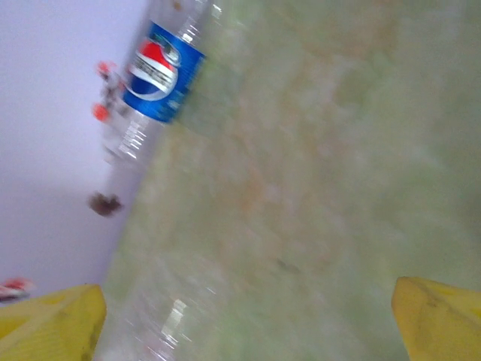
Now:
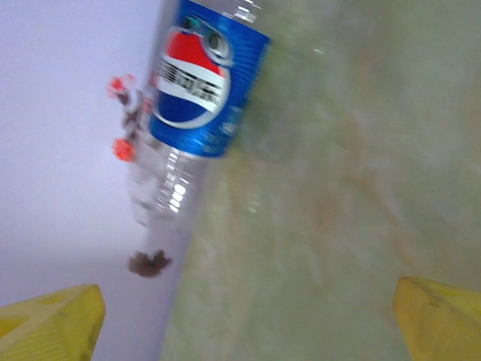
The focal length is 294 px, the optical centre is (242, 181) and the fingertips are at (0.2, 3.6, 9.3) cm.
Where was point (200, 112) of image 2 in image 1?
[157, 91]
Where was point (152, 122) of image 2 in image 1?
[124, 94]
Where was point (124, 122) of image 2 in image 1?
[104, 94]
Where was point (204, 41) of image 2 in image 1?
[164, 49]
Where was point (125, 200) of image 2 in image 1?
[96, 147]
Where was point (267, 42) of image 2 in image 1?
[202, 56]
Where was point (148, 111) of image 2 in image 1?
[122, 89]
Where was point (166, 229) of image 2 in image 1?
[125, 170]
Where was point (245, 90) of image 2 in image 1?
[186, 82]
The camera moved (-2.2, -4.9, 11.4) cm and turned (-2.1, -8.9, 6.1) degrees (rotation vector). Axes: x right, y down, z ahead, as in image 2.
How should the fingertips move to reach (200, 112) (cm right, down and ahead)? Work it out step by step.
In image 1: (157, 91)
Lens distortion: small
With the camera's turn undone = (157, 91) rotated by (2.1, 8.9, -6.1) degrees = (195, 89)
Shift in y = 89 - 112 = -23 px
Pixels from centre = 89 - 181 = -92 px
Depth = (focal length * move down - pixels from centre * move ahead) / shift = (294 * (-4.9) - (-92) * 11.4) / (-23) = (-1440.6 - (-1048.8)) / (-23) = -391.8 / (-23) = 17.0 cm
Right of the camera = (x - centre x) * depth / focal length = (200 - 242) * 17.0 / 294 = -2.4 cm
Down from the camera = (y - centre y) * depth / focal length = (112 - 181) * 17.0 / 294 = -4.0 cm
From the fingertips = (right, down, depth) - fingertips = (-2.4, -4.0, 17.0) - (0.2, 3.6, 9.3) = (-2.6, -7.6, 7.7) cm
Between the fingers? no
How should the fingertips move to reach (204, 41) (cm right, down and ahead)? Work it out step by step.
In image 1: (164, 49)
Lens distortion: small
With the camera's turn undone = (164, 49) rotated by (2.1, 8.9, -6.1) degrees = (197, 47)
Shift in x = 197 - 204 = -7 px, too small to triangulate
Depth by eye ≈ 15.2 cm
Right of the camera = (x - centre x) * depth / focal length = (204 - 242) * 15.2 / 294 = -2.0 cm
Down from the camera = (y - centre y) * depth / focal length = (41 - 181) * 15.2 / 294 = -7.2 cm
From the fingertips = (right, down, depth) - fingertips = (-2.0, -7.2, 15.2) - (0.2, 3.6, 9.3) = (-2.2, -10.8, 5.9) cm
Between the fingers? no
